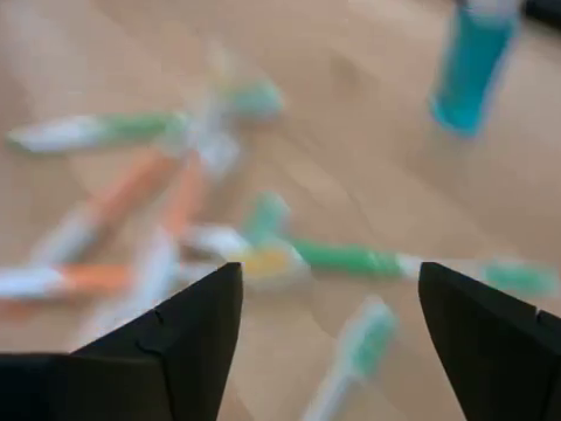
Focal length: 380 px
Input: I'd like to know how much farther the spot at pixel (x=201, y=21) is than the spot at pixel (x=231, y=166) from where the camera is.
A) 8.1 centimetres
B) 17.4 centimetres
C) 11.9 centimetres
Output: A) 8.1 centimetres
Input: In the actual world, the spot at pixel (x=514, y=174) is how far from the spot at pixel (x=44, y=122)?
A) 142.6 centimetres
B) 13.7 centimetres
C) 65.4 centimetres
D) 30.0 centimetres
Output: D) 30.0 centimetres
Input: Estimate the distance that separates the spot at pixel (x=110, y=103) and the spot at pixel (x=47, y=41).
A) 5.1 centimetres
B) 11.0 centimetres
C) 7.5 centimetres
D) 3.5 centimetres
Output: B) 11.0 centimetres
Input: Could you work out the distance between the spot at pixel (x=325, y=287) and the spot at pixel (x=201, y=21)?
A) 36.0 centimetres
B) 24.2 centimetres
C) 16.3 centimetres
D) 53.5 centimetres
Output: B) 24.2 centimetres
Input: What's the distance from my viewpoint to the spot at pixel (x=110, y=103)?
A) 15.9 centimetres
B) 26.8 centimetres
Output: B) 26.8 centimetres
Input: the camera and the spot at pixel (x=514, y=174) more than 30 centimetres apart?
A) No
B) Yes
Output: A) No
